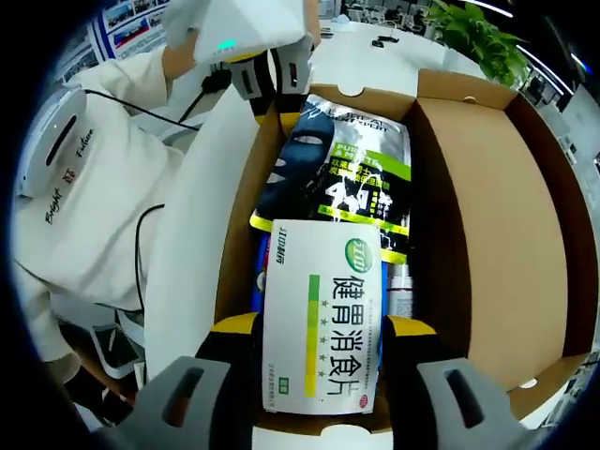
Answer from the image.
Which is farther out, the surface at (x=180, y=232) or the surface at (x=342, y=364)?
surface at (x=180, y=232)
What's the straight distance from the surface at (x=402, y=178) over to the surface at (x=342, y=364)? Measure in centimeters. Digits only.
14.5
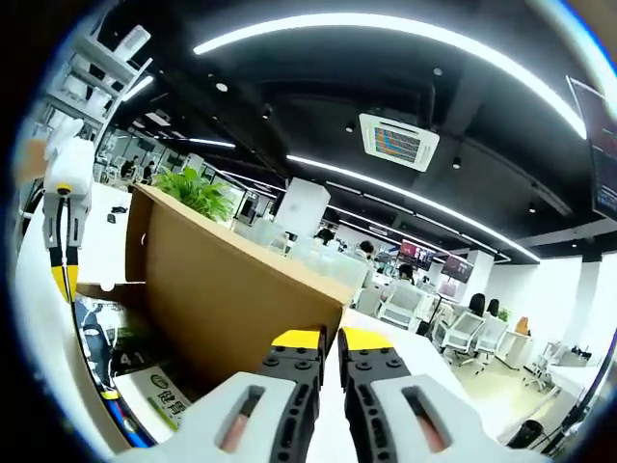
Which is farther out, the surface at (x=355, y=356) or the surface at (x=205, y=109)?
surface at (x=205, y=109)
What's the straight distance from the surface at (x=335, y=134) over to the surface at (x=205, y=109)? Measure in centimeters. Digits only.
278.6
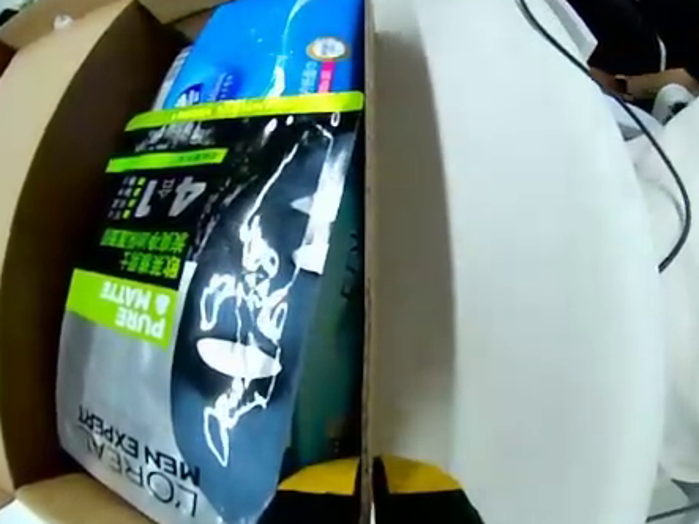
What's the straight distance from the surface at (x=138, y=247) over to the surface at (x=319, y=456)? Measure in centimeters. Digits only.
9.5
